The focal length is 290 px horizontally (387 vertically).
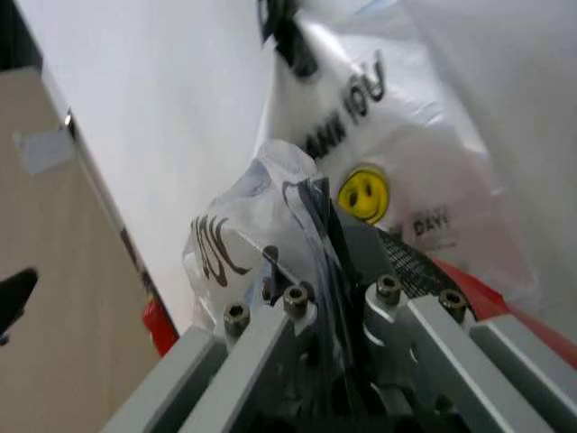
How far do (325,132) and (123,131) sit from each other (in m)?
0.60

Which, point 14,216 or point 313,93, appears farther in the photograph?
point 14,216

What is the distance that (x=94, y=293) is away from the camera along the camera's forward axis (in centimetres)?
190.5

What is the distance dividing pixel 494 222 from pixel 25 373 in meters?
2.16

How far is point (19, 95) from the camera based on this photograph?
195.0cm

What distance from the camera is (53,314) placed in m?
1.73

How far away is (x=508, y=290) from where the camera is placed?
287mm

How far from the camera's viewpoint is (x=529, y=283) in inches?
10.81

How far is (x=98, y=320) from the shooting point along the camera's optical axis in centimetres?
187.3

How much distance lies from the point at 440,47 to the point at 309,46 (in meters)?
0.16

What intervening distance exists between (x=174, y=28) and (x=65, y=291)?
1.80 metres

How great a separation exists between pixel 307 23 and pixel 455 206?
246mm

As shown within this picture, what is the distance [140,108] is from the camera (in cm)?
70.7

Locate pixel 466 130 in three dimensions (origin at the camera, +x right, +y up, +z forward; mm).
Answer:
(173, 63, 276)

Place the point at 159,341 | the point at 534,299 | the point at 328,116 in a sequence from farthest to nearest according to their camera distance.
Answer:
the point at 159,341
the point at 328,116
the point at 534,299

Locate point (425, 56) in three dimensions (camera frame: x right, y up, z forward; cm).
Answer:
(13.7, 11.9, 28.4)

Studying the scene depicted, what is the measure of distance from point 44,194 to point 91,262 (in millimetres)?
433

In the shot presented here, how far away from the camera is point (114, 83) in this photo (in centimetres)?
73.4

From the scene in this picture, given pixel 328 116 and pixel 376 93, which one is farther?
pixel 328 116

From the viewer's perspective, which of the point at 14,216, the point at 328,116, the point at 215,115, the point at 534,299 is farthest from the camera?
the point at 14,216

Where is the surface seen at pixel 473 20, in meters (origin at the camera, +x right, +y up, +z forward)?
(0.199, 0.157, 0.305)

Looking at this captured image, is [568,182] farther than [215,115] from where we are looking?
No

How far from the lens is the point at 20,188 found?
180.7 cm
